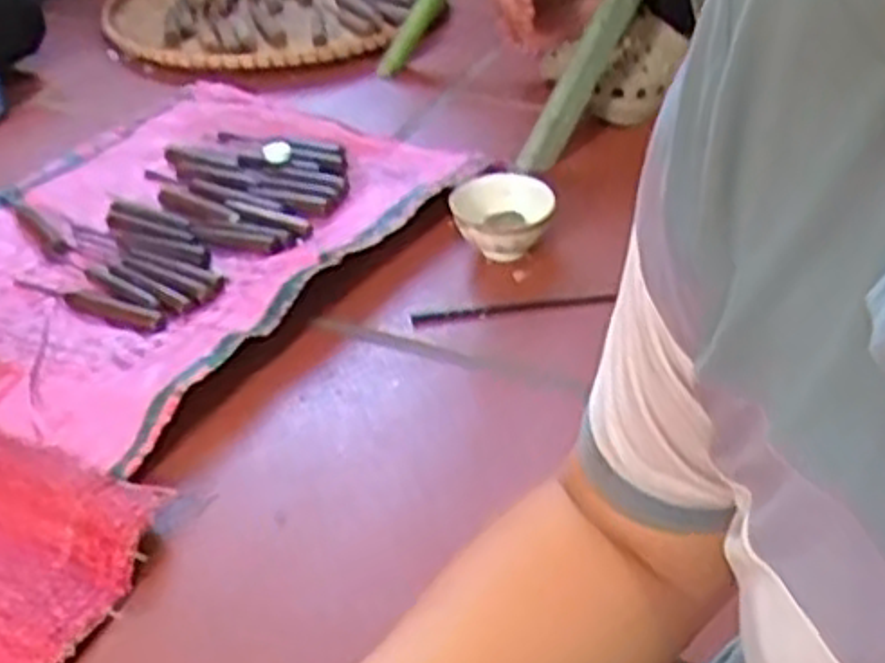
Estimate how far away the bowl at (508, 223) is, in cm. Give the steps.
Edge pixels: (448, 206), (556, 206)
Real size ≈ 11.2 cm
Apparent size = 556 − 448 = 108 px
Focal length ≈ 1090 px
Distance from the camera = focal length × real size ÷ apparent size = 1090 × 11.2 ÷ 108 = 113.0 cm
